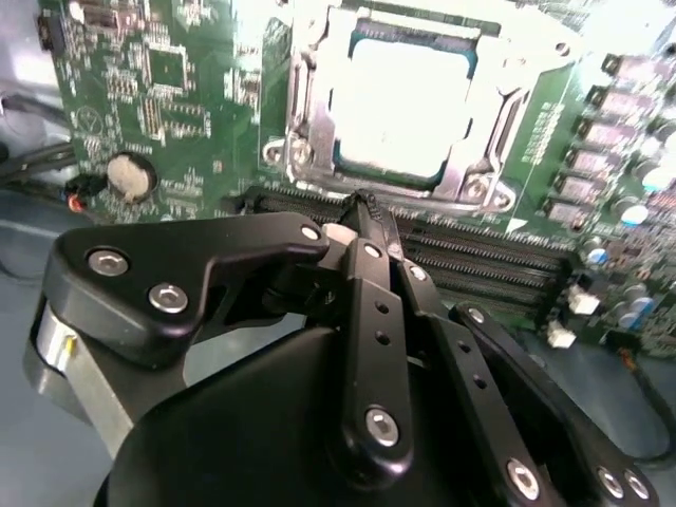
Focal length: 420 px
closest between the motherboard at [160, 95] and point [382, 246]: point [382, 246]
closest between point [332, 416] and point [432, 190]: point [332, 416]
closest between point [227, 388] and point [51, 88]: point [227, 388]
closest between point [292, 158] and point [383, 58]: point [383, 58]
3D dist point [332, 416] to point [383, 58]: 11.8 cm
